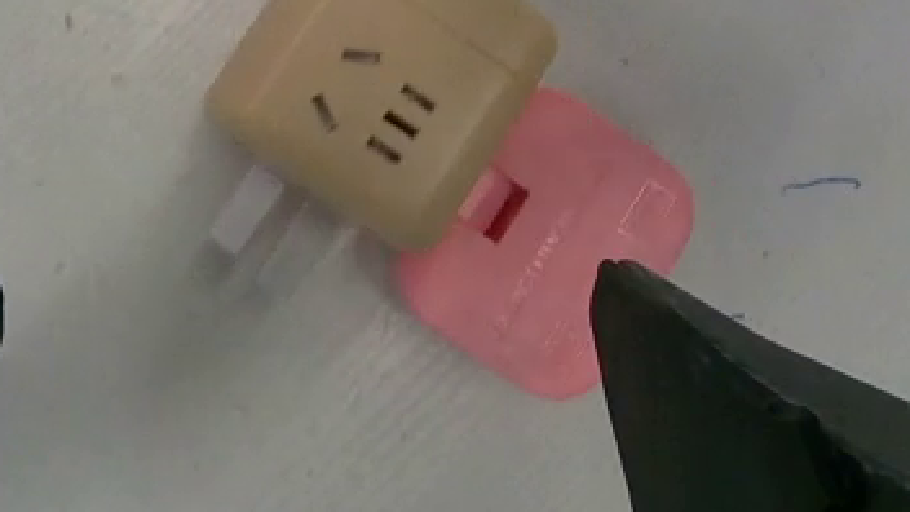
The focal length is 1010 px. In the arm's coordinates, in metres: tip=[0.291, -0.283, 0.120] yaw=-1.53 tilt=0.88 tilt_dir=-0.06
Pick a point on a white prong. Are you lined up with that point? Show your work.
White prong: pixel (249, 221)
Going straight down, the gripper lands at: (263, 223)
Error right in the picture: about -0.004 m
Error up in the picture: about 0.000 m
Picture right, in the arm's axes = (cos(yaw), sin(yaw)) = (cos(-1.53), sin(-1.53)) = (0.041, -0.999)
Picture up, in the arm's axes = (-sin(yaw), cos(yaw)) = (0.999, 0.041)
Move = error right * picture right + error up * picture up = -0.004 * (0.041, -0.999) + 0.000 * (0.999, 0.041) = (0.000, 0.004) m
New position = tip + move = (0.291, -0.283) + (0.000, 0.004) = (0.291, -0.279) m
Length of the move = sqrt(0.000^2 + 0.004^2) = 0.004 m
Lined up (within 0.02 m)? 0.004 < 0.02, so yes
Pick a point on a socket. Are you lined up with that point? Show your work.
Socket: pixel (383, 73)
Going straight down, the gripper lands at: (263, 223)
Error right in the picture: about 0.021 m
Error up in the picture: about 0.034 m
Picture right, in the arm's axes = (cos(yaw), sin(yaw)) = (cos(-1.53), sin(-1.53)) = (0.041, -0.999)
Picture up, in the arm's axes = (-sin(yaw), cos(yaw)) = (0.999, 0.041)
Move = error right * picture right + error up * picture up = 0.021 * (0.041, -0.999) + 0.034 * (0.999, 0.041) = (0.035, -0.020) m
New position = tip + move = (0.291, -0.283) + (0.035, -0.020) = (0.326, -0.303) m
Length of the move = sqrt(0.035^2 + (-0.020)^2) = 0.040 m
Lined up (within 0.02 m)? 0.040 >= 0.02, so no
